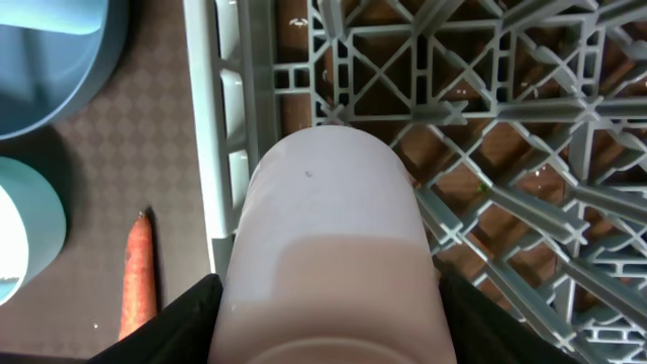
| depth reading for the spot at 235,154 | 6.7 inches |
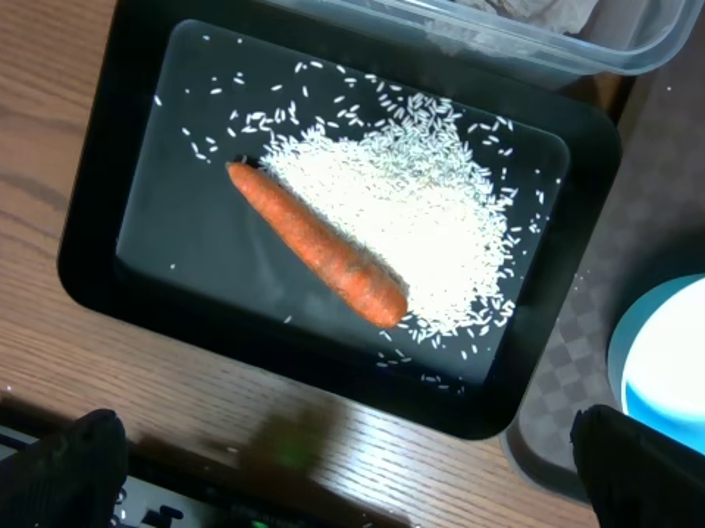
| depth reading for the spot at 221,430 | 12.4 inches |
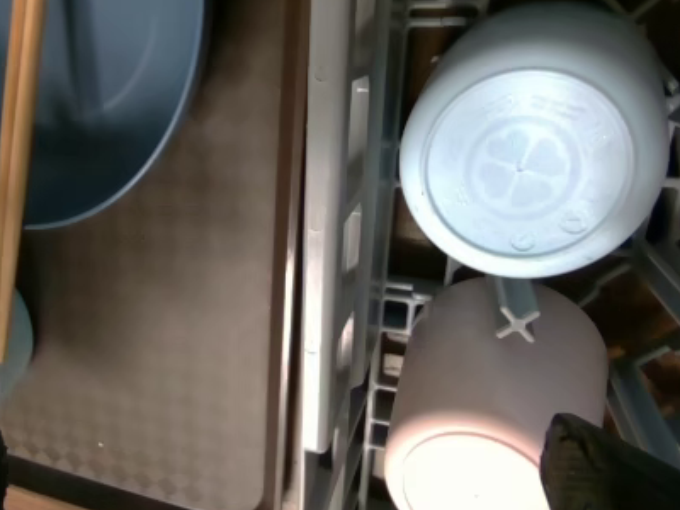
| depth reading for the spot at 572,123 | 5.9 inches |
